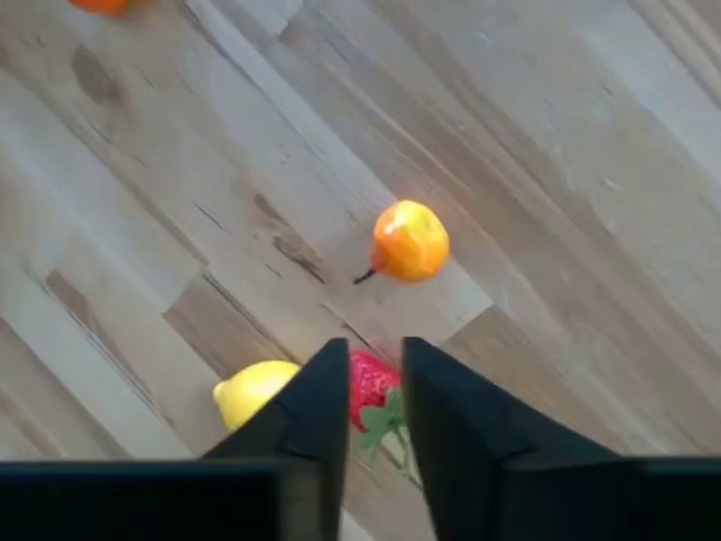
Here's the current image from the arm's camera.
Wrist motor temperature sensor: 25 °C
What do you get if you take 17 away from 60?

Forty-three

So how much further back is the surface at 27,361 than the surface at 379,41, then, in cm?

9

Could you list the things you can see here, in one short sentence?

I can see a red strawberry-like item with green leaves, a yellow lemon-like fruit, a yellow-orange fruit with a dark stem, part of an orange object at the top edge, and dark gripper fingers on a wood-look surface.

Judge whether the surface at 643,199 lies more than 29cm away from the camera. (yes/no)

No.

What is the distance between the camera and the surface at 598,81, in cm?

18

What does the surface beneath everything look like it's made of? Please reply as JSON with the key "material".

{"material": "wood"}

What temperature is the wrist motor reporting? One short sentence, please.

The wrist motor is reporting 25 °C.

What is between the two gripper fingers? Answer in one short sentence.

A red strawberry-like item with green leaves is between the gripper fingers.

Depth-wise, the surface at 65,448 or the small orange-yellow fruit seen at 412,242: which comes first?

small orange-yellow fruit seen at 412,242

